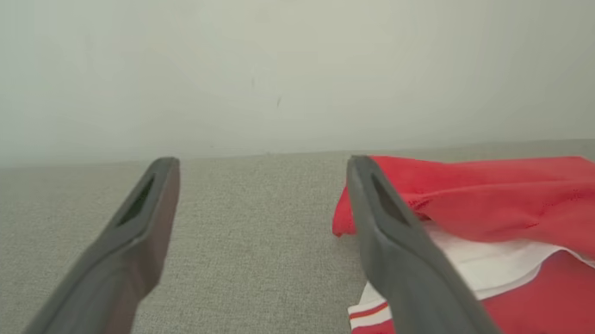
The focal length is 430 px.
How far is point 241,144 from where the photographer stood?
25.47 inches

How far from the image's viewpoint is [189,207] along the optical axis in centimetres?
40.5

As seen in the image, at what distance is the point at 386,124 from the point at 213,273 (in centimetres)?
35.6

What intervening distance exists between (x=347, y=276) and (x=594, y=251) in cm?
15.2

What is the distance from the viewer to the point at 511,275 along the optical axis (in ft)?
0.761

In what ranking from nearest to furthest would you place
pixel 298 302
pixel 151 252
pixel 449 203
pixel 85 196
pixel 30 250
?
pixel 151 252 → pixel 449 203 → pixel 298 302 → pixel 30 250 → pixel 85 196

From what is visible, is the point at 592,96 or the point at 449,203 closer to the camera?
the point at 449,203

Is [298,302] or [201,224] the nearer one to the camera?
[298,302]

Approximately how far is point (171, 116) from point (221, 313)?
400mm

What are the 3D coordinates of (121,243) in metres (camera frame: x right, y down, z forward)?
(-0.033, 0.014, 0.081)

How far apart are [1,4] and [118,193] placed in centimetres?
36.6

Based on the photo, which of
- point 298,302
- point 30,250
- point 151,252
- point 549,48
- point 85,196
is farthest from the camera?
point 549,48

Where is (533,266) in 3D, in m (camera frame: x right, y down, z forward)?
(0.122, 0.051, 0.231)

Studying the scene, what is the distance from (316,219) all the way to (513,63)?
347mm

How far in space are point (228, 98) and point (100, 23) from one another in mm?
205

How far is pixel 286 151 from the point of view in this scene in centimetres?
64.5

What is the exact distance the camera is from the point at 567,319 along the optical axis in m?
0.224

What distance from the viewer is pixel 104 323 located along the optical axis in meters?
0.068

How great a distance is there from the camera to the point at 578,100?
0.548 meters

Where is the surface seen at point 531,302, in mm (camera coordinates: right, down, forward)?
(120, 69, 230)

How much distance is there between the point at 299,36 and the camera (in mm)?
540

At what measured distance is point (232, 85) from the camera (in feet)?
1.943
